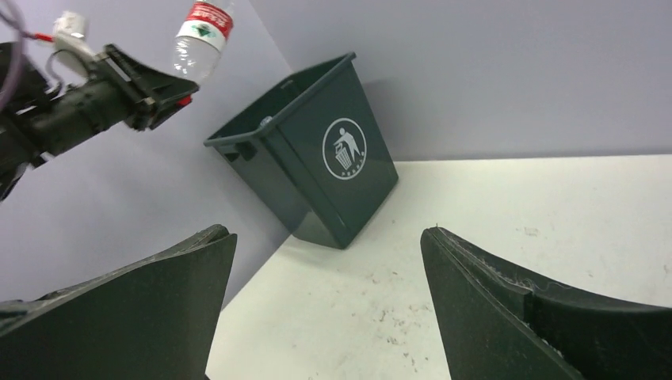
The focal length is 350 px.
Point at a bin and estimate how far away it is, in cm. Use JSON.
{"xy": [302, 146], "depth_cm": 66.2}
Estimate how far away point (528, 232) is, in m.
0.576
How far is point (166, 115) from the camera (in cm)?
50.5
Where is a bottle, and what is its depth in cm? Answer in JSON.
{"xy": [201, 37], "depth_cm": 54.3}
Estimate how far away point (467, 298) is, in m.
0.101
